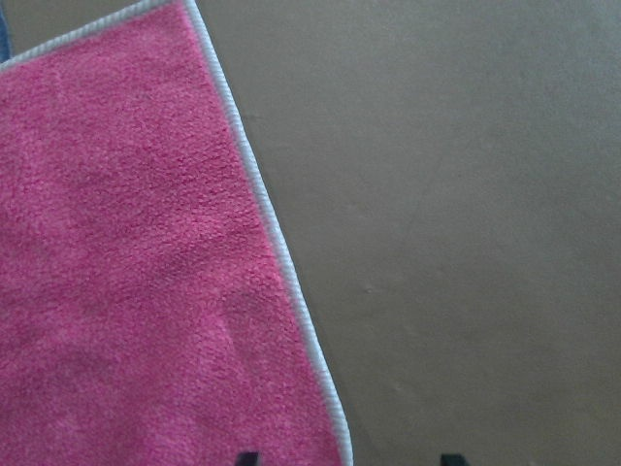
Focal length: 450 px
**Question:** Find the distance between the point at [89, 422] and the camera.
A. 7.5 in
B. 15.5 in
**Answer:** A

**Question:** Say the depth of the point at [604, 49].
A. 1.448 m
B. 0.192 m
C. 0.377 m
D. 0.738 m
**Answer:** B

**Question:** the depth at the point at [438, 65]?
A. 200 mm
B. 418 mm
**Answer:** A

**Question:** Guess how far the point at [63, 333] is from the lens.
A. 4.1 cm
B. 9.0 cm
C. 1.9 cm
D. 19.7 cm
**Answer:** D

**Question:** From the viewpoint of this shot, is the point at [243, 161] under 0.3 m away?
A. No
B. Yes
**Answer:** B

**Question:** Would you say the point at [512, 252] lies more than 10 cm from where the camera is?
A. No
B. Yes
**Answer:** B

